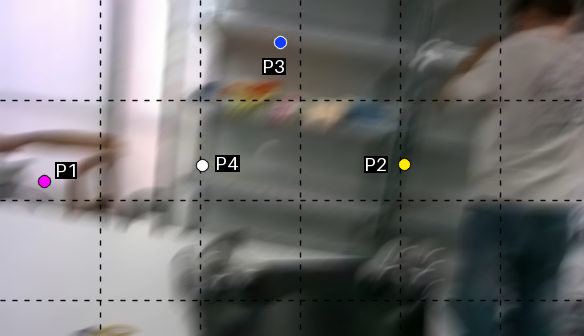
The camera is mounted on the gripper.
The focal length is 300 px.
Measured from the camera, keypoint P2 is 1.18 m away.
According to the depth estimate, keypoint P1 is 1.95 m from the camera.
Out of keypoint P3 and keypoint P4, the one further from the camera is keypoint P4.
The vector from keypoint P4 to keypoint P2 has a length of 1.03 m.
